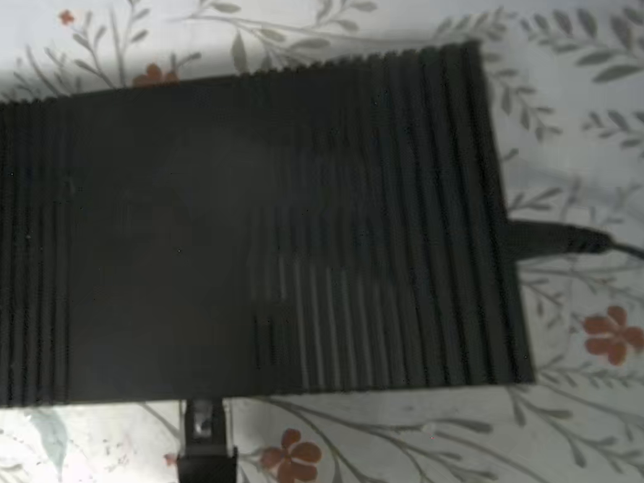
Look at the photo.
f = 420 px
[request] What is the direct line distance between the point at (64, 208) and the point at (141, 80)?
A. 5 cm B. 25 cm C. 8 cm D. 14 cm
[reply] A
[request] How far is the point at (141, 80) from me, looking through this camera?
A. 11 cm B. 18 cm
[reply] A
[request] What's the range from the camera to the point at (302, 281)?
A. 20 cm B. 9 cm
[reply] B
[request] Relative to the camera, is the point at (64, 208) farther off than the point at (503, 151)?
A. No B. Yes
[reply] A
